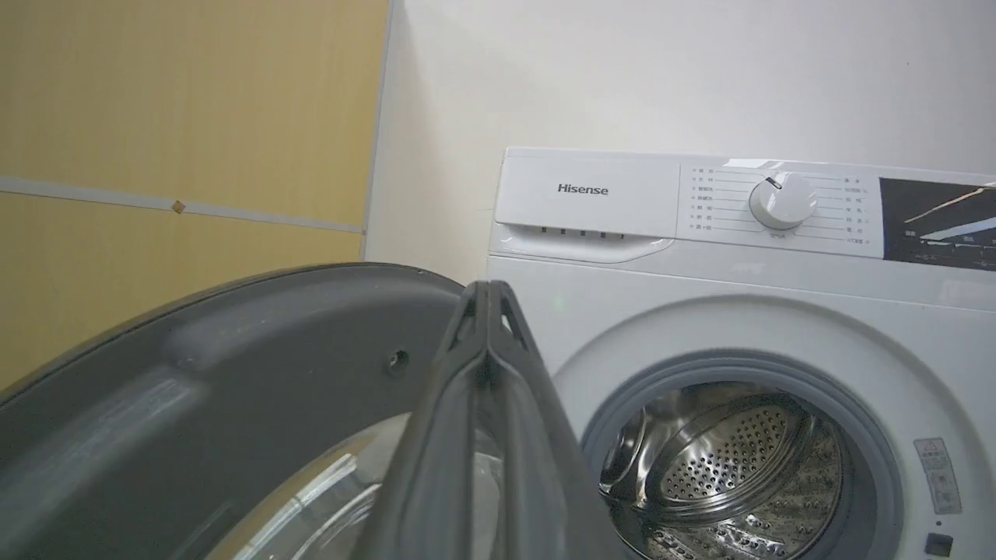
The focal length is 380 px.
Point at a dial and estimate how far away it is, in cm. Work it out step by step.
Location: (781, 201)
Edges: (758, 221), (807, 181)
Size in pixels = sqrt((807 - 758)**2 + (221 - 181)**2) = 63 px
True size ~ 6.3 cm
Distance from the camera = focal length * true size / size in pixels = 380 * 6.3 / 63 = 38.0 cm
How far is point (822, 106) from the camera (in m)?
0.814
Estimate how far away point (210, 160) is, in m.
0.661
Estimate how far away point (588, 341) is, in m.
0.424
